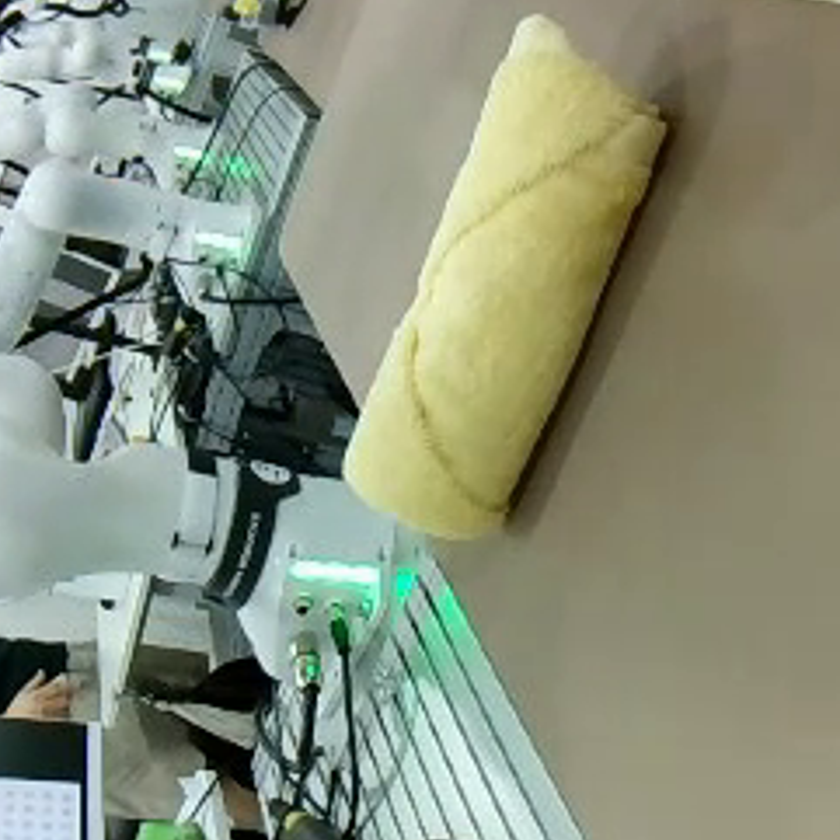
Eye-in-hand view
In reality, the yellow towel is 7.7 centimeters wide.
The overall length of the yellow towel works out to 21.8 centimeters.
